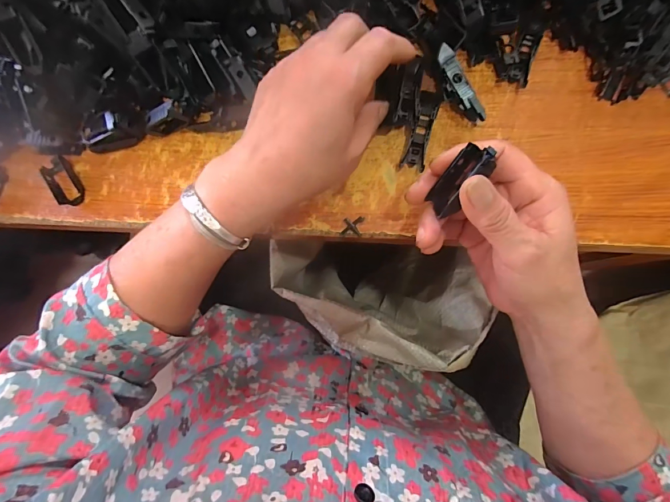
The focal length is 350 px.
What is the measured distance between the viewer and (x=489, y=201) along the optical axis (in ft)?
0.677

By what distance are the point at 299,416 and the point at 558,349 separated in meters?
0.194

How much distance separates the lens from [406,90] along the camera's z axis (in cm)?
30.3

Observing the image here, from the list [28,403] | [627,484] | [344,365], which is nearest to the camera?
[28,403]

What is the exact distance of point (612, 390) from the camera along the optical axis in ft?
0.791

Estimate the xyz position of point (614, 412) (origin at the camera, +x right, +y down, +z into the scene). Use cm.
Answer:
(19.1, 11.1, 24.2)

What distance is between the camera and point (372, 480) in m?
0.215

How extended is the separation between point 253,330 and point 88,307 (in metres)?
0.230

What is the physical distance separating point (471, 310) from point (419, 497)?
225mm

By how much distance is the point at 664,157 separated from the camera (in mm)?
278

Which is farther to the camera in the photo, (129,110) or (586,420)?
(129,110)

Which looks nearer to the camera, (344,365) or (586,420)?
(586,420)

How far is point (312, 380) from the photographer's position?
0.348 metres

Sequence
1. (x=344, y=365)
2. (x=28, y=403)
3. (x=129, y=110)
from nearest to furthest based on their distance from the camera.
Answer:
(x=28, y=403) → (x=129, y=110) → (x=344, y=365)

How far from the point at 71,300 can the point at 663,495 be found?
426 mm

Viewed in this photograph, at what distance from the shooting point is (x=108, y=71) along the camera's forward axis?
304 millimetres

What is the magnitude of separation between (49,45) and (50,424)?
0.925 ft

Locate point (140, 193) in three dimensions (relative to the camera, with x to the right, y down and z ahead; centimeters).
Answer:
(-17.6, -5.2, 31.8)

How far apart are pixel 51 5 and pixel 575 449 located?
52.1cm

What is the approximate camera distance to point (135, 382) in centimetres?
26.3

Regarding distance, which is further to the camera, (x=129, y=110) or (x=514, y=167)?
(x=129, y=110)

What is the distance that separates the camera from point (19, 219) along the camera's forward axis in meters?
0.323

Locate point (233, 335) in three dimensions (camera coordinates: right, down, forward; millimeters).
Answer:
(-127, 106, 442)
